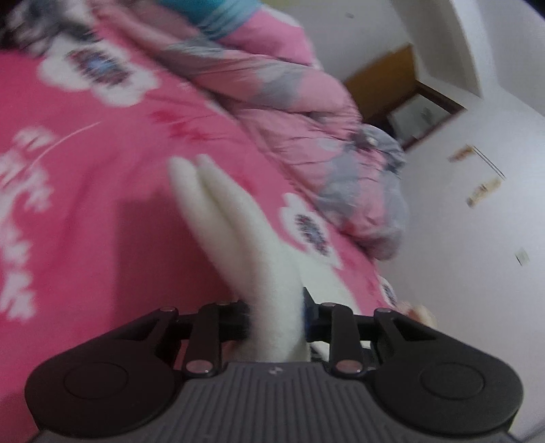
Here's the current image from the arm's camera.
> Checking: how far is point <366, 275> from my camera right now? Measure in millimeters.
Depth: 842 millimeters.
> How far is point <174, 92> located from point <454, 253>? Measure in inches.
Straight line: 72.9 inches.
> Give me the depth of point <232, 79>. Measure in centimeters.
54.6 centimeters, roughly.
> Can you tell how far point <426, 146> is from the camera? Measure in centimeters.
Roughly 195.2 centimeters from the viewpoint.
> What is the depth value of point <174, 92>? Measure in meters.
0.432 meters or so.
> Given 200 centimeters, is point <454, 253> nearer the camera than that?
Yep.
